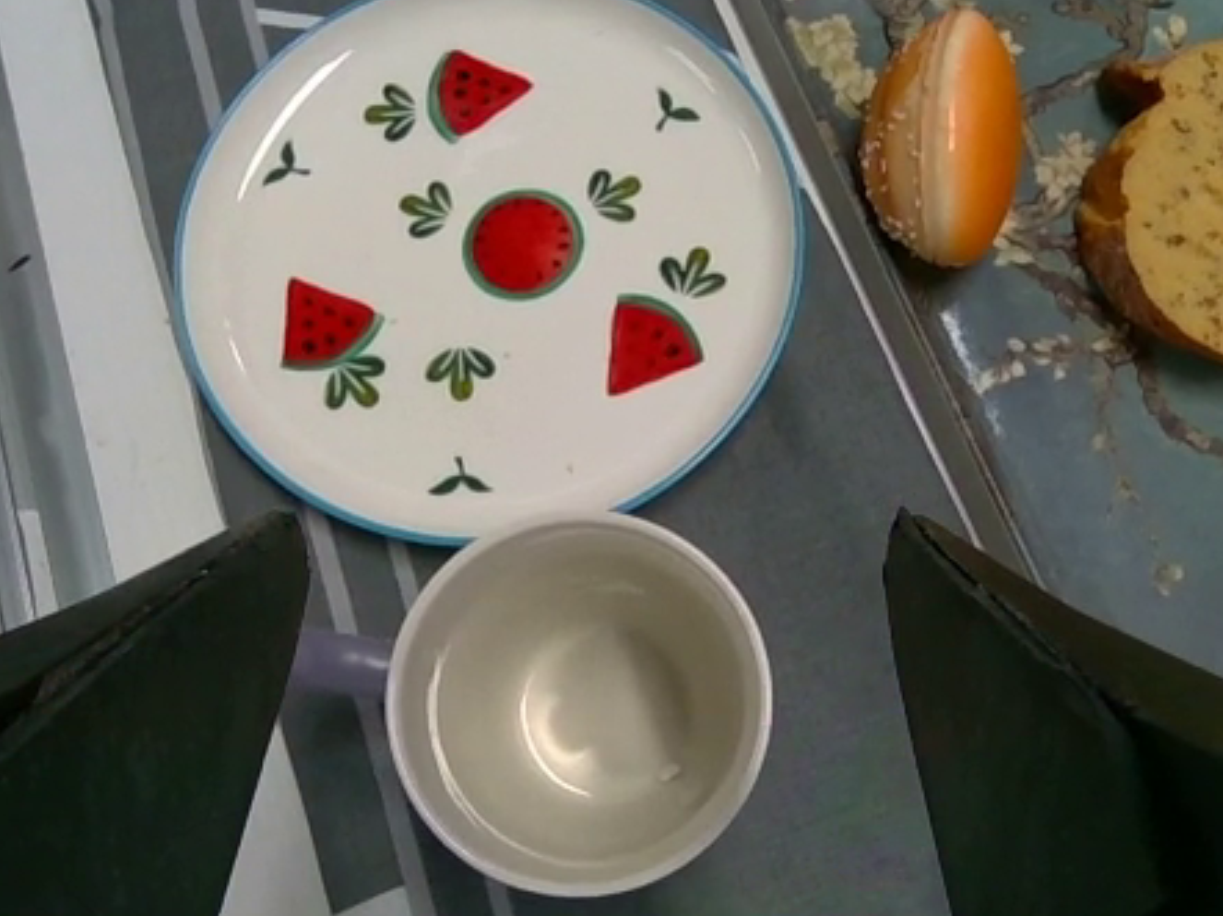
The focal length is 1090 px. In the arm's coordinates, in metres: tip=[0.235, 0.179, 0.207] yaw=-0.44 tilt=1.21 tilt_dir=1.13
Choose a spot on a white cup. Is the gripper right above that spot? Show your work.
White cup: pixel (579, 695)
Where the gripper would land: (621, 672)
Offset right in the picture: about -0.012 m
Offset up in the picture: about -0.007 m
Picture right, in the arm's axes = (cos(yaw), sin(yaw)) = (cos(-0.44), sin(-0.44)) = (0.905, -0.426)
Picture up, in the arm's axes = (-sin(yaw), cos(yaw)) = (0.426, 0.905)
Move = offset right * picture right + offset up * picture up = -0.012 * (0.905, -0.426) + (-0.007) * (0.426, 0.905) = (-0.014, -0.001) m
New position = tip + move = (0.235, 0.179) + (-0.014, -0.001) = (0.221, 0.178) m
Distance to move = sqrt((-0.014)^2 + (-0.001)^2) = 0.014 m
Lined up (within 0.02 m)? 0.014 < 0.02, so yes
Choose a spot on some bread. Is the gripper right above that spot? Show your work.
Bread: pixel (1221, 208)
Where the gripper would land: (621, 672)
Offset right in the picture: about 0.188 m
Offset up in the picture: about 0.141 m
Picture right, in the arm's axes = (cos(yaw), sin(yaw)) = (cos(-0.44), sin(-0.44)) = (0.905, -0.426)
Picture up, in the arm's axes = (-sin(yaw), cos(yaw)) = (0.426, 0.905)
Move = offset right * picture right + offset up * picture up = 0.188 * (0.905, -0.426) + 0.141 * (0.426, 0.905) = (0.230, 0.048) m
New position = tip + move = (0.235, 0.179) + (0.230, 0.048) = (0.465, 0.227) m
Distance to move = sqrt(0.230^2 + 0.048^2) = 0.235 m
Lined up (within 0.02 m)? 0.235 >= 0.02, so no
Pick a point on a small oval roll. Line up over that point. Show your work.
Small oval roll: pixel (944, 114)
Where the gripper would land: (621, 672)
Offset right in the picture: about 0.095 m
Offset up in the picture: about 0.159 m
Picture right, in the arm's axes = (cos(yaw), sin(yaw)) = (cos(-0.44), sin(-0.44)) = (0.905, -0.426)
Picture up, in the arm's axes = (-sin(yaw), cos(yaw)) = (0.426, 0.905)
Move = offset right * picture right + offset up * picture up = 0.095 * (0.905, -0.426) + 0.159 * (0.426, 0.905) = (0.154, 0.103) m
New position = tip + move = (0.235, 0.179) + (0.154, 0.103) = (0.389, 0.282) m
Distance to move = sqrt(0.154^2 + 0.103^2) = 0.185 m
Lined up before the move (within 0.02 m)? 0.185 >= 0.02, so no
